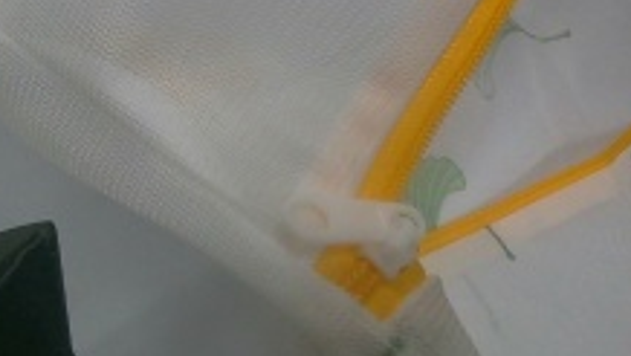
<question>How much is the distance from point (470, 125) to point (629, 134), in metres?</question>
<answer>0.071 m</answer>
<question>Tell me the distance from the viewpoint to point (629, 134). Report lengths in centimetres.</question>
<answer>23.8 cm</answer>
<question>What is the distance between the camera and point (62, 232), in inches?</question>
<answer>6.0 in</answer>
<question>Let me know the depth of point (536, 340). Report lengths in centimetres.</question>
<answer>19.3 cm</answer>
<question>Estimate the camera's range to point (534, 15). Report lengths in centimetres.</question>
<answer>24.0 cm</answer>
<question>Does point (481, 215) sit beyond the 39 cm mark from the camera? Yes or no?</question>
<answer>No</answer>
